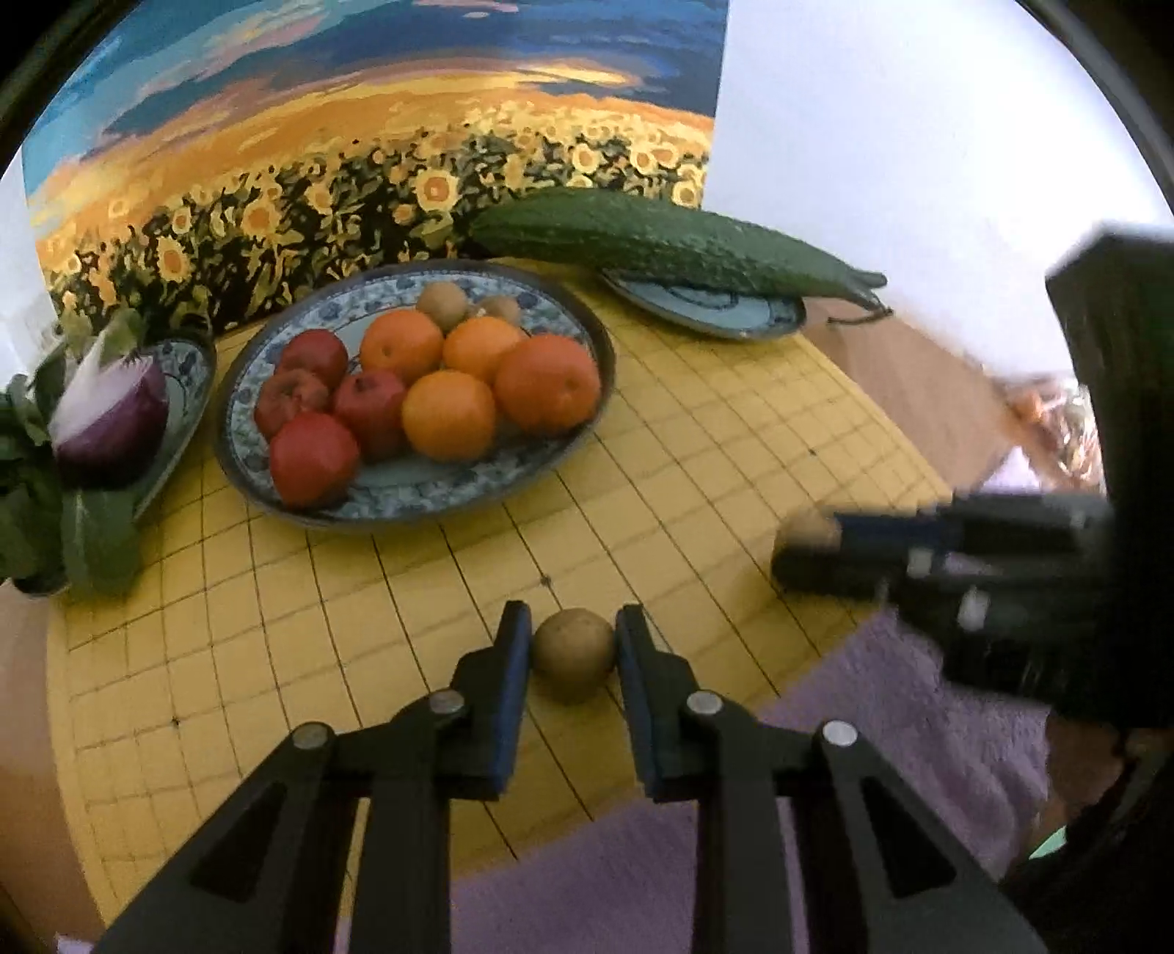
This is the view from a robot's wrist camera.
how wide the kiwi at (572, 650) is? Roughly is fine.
2 cm
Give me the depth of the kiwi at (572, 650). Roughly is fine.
11 cm
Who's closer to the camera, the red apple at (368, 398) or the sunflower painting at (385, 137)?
the red apple
